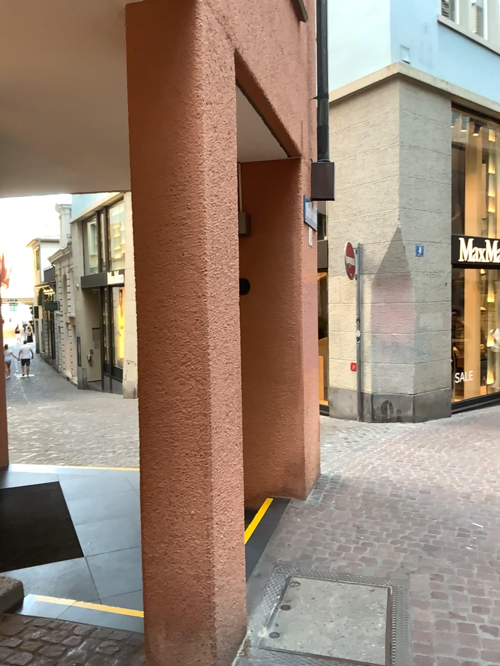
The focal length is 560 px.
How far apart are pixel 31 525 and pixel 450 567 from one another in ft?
9.80

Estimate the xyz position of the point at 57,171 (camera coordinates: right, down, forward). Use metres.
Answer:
(-1.56, -1.25, 4.52)

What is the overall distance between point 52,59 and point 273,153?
6.37 ft

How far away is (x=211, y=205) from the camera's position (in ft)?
7.19

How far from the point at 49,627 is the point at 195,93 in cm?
247

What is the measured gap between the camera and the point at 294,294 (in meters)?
4.40

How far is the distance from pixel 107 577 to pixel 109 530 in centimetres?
70

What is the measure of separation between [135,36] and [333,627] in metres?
2.69

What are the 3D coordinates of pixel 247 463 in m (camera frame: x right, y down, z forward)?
(-0.01, 1.15, 4.65)

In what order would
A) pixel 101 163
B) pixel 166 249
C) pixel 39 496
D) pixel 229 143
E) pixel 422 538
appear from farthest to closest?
pixel 39 496 > pixel 101 163 > pixel 422 538 > pixel 229 143 > pixel 166 249

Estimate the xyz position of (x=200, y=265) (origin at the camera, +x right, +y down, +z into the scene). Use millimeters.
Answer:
(-187, -233, 2141)

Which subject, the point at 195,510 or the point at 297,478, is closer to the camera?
the point at 195,510

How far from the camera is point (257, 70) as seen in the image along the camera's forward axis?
9.97 ft

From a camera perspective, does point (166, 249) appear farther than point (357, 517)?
No

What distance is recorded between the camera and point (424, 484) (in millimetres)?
4973

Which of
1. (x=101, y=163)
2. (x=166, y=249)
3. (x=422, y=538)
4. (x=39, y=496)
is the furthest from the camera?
(x=39, y=496)

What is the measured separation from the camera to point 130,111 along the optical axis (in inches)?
81.6

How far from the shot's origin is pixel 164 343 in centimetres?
207

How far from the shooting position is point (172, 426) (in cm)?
209

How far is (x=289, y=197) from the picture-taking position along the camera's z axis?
14.3 feet

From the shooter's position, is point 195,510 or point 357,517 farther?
point 357,517

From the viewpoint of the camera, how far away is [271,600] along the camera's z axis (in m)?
2.87

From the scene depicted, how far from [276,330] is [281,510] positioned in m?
1.38
